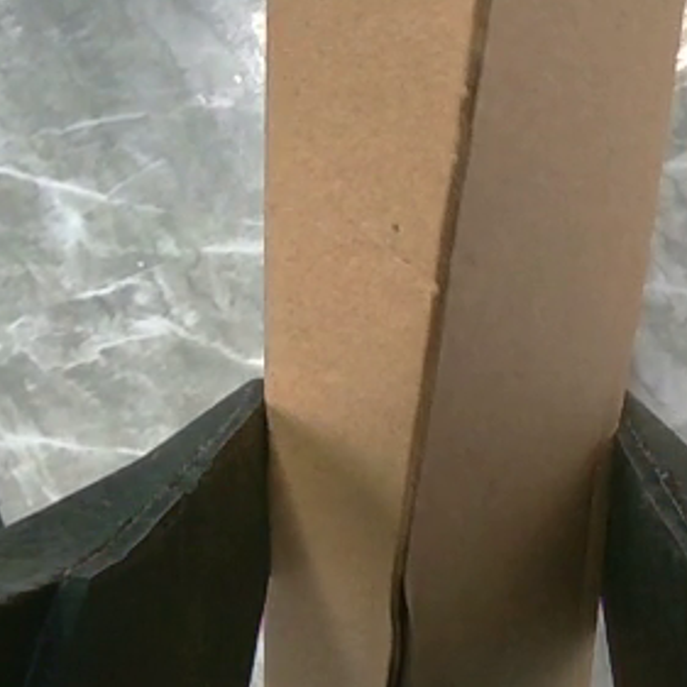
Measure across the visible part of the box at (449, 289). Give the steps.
Real span ≈ 5.0 cm
Edge pixels: (267, 287), (638, 292)
Apparent span = √((638 - 267)² + (292 - 287)²) = 371 px
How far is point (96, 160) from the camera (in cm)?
24.5
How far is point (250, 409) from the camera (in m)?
0.128
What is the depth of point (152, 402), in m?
0.249
